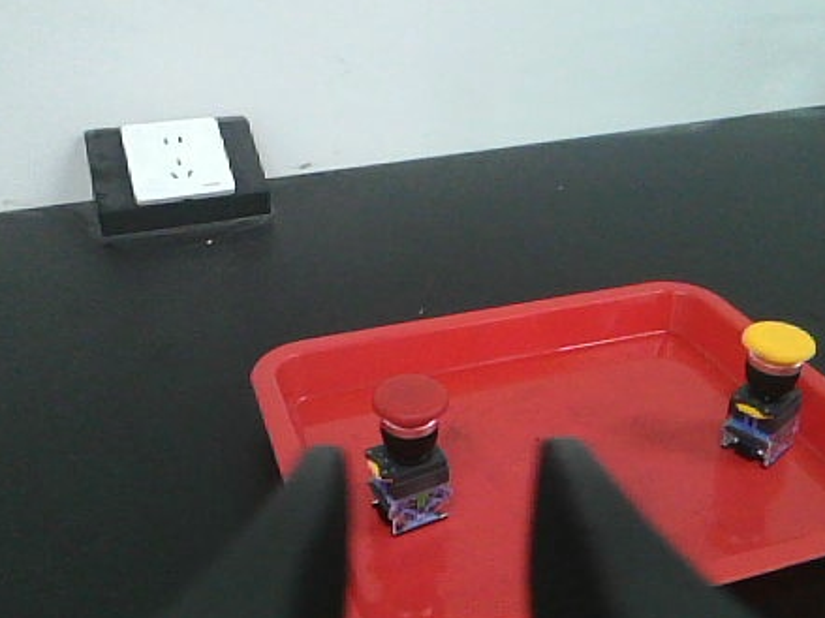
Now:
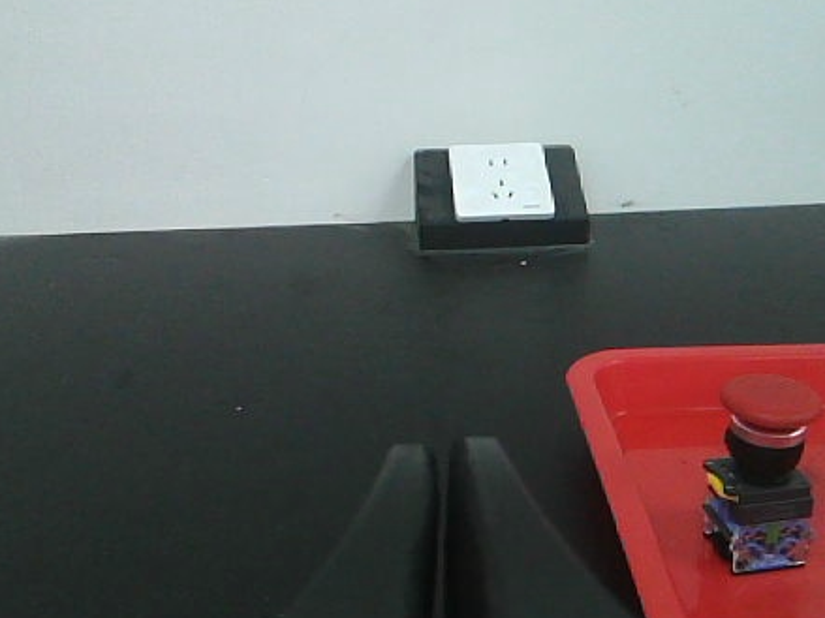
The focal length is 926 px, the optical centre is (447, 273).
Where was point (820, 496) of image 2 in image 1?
[458, 454]
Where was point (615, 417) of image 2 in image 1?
[297, 403]
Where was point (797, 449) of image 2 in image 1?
[433, 435]
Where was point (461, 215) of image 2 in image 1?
[141, 198]
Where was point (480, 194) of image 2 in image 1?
[158, 175]
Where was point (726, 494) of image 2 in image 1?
[382, 478]
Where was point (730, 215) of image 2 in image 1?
[397, 170]
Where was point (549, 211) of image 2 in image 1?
[229, 187]
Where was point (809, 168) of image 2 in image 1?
[460, 121]
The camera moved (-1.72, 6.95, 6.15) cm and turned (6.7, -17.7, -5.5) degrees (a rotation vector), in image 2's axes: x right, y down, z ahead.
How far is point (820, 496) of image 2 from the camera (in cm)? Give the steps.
Match in image 1: (458, 454)
Lens distortion: small
Corrected for the turn = (458, 454) rotated by (-6.7, 17.7, 5.5) degrees = (735, 598)
Parallax in y = 598 − 496 = 102 px
Pixels from centre = 598 − 273 = 325 px
Depth = (focal length × move down − pixels from centre × move ahead) / parallax = (926 × 6.95 − 325 × 6.15) / 102 = (6435.7 − 1998.75) / 102 = 4436.95 / 102 = 43.5 cm
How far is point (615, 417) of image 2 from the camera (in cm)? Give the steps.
Match in image 1: (297, 403)
Lens distortion: small
Corrected for the turn = (297, 403) rotated by (-6.7, 17.7, 5.5) degrees = (568, 514)
Parallax in y = 514 − 417 = 97 px
Pixels from centre = 514 − 273 = 241 px
Depth = (focal length × move down − pixels from centre × move ahead) / parallax = (926 × 6.95 − 241 × 6.15) / 97 = (6435.7 − 1482.15) / 97 = 4953.55 / 97 = 51.1 cm
